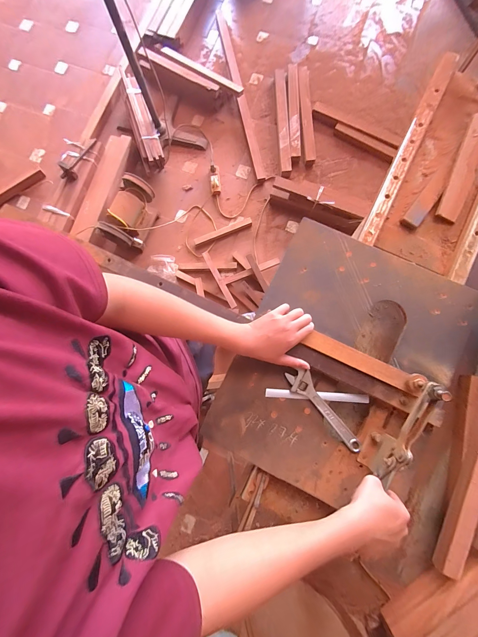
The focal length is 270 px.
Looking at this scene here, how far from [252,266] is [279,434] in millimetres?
994

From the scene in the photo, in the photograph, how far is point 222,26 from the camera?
5.761 feet

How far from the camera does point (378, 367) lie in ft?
1.655

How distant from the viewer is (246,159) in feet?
5.153

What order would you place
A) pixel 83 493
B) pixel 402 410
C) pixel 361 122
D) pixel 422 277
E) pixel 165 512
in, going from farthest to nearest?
pixel 361 122
pixel 422 277
pixel 402 410
pixel 165 512
pixel 83 493

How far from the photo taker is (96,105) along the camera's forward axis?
1506mm

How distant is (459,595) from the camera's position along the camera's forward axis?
1.565 feet

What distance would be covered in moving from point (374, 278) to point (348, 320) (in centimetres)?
10.8

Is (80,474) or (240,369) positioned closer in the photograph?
(80,474)

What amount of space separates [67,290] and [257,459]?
0.444 m

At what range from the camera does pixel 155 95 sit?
161.3cm

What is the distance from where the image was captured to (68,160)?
1.379 metres

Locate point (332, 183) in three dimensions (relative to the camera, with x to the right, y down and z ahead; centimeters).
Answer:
(53.6, -78.1, 155.6)

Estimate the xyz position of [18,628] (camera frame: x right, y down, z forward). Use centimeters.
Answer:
(-11.7, 16.5, 14.3)

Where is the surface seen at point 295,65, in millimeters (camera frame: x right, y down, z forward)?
(349, -1562, 1669)

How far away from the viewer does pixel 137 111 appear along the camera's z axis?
148.5 cm

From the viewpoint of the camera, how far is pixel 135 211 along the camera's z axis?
1.381 meters

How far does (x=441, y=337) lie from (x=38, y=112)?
241.2cm

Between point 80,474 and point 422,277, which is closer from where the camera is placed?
point 80,474

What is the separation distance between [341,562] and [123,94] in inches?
106.33

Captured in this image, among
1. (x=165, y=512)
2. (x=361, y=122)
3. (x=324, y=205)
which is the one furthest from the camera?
(x=361, y=122)

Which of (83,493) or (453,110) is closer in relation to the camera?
(83,493)

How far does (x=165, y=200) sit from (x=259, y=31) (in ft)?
4.438
